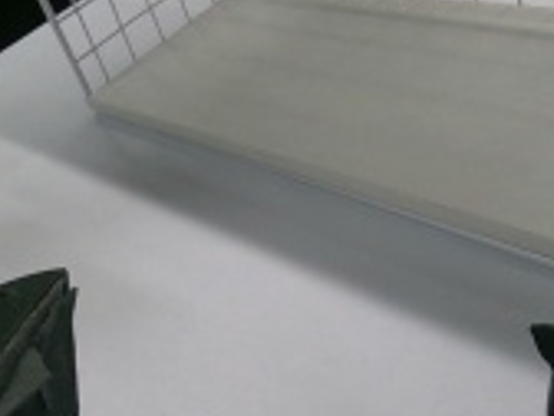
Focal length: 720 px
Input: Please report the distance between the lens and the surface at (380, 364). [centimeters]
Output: 25.7 centimeters
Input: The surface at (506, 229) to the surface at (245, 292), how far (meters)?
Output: 0.108 meters
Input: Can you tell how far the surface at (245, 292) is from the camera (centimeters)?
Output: 30.4 centimeters
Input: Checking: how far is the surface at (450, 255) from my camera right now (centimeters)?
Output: 28.8 centimeters
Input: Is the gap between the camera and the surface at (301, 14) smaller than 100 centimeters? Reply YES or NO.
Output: YES
